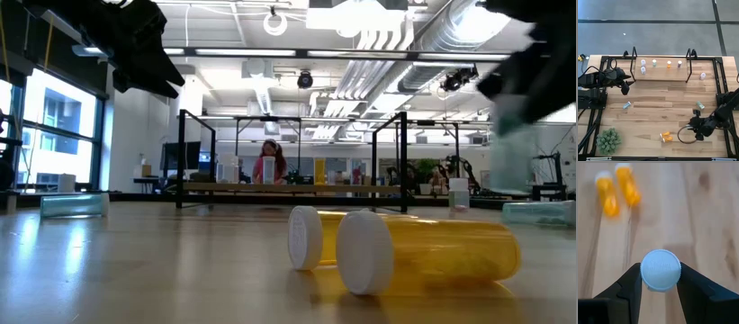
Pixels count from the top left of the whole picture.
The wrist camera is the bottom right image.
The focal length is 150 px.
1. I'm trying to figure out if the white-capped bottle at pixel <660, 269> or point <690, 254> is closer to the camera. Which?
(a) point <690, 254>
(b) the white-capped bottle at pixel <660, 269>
b
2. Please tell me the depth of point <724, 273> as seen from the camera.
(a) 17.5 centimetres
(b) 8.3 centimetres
a
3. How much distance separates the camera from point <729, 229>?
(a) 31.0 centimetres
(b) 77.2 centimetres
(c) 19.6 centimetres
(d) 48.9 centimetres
c
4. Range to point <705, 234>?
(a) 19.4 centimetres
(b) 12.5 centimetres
a
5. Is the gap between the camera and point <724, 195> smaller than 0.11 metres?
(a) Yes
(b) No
b
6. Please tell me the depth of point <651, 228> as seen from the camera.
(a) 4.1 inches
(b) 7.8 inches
b
